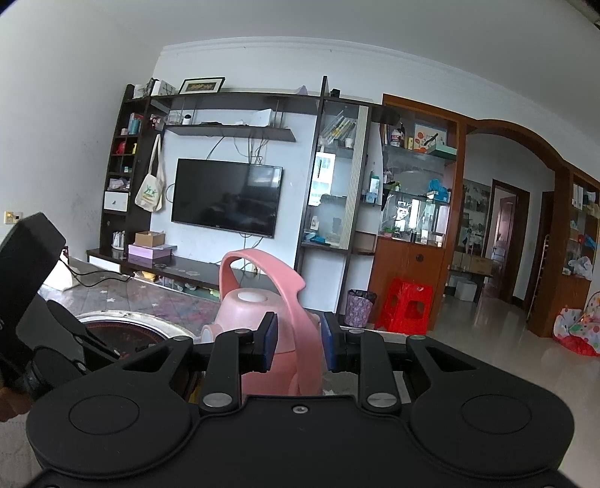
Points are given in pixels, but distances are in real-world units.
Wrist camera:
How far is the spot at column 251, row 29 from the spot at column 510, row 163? Approximately 14.6 feet.
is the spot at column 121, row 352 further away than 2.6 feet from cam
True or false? False.
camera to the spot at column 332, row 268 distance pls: Approximately 8.1 feet.
